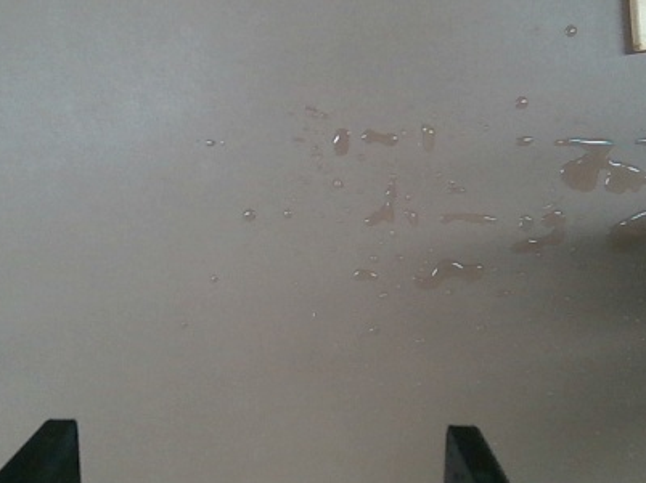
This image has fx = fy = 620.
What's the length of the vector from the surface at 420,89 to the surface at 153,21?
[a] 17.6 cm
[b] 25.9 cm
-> [b] 25.9 cm
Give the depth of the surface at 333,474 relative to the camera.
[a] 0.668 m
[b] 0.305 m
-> [a] 0.668 m
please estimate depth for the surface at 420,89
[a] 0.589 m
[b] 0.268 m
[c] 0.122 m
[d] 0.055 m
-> [a] 0.589 m
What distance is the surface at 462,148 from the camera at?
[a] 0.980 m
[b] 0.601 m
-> [b] 0.601 m
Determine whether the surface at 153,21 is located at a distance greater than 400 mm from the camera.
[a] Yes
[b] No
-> [a] Yes
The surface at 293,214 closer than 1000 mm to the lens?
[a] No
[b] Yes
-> [b] Yes
